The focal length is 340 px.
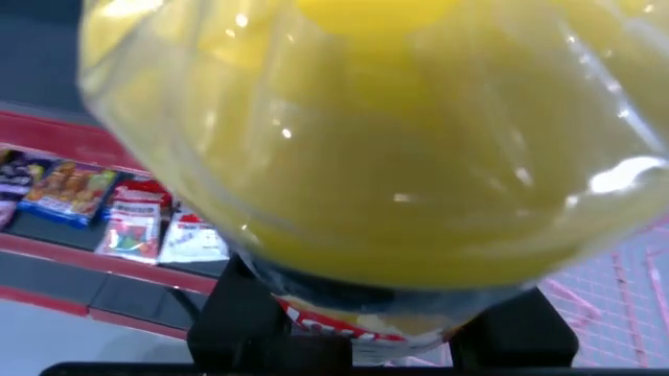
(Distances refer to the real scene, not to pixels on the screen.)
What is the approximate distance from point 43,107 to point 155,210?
398mm

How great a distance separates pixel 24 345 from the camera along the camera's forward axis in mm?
1025

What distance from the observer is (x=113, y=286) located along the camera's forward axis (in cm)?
105.3

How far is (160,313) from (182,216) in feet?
1.624

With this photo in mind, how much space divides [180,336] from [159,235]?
48.4 cm

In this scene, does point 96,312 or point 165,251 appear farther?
point 96,312

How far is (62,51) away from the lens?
0.392m

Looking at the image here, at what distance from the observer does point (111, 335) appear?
103.7 cm

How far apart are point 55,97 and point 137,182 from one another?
17.04 inches

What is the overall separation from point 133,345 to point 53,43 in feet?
3.053

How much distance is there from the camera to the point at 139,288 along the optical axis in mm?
1050

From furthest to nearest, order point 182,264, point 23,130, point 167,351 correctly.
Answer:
point 167,351, point 182,264, point 23,130

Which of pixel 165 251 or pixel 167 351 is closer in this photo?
pixel 165 251

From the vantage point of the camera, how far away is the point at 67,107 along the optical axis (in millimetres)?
331

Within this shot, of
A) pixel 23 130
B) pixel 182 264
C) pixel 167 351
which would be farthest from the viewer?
pixel 167 351

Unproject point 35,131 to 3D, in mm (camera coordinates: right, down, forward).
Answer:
(-284, -56, 328)

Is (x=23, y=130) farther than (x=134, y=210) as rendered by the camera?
No

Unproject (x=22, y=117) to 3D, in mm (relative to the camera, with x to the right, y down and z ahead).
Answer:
(-293, -68, 326)

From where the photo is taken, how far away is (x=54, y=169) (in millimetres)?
762

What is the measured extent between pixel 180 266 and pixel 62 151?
0.398m

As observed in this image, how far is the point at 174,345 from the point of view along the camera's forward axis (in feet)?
3.365

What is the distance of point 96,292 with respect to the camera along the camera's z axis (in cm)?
104.3

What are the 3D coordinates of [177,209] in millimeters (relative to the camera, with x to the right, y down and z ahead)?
(-317, 42, 706)
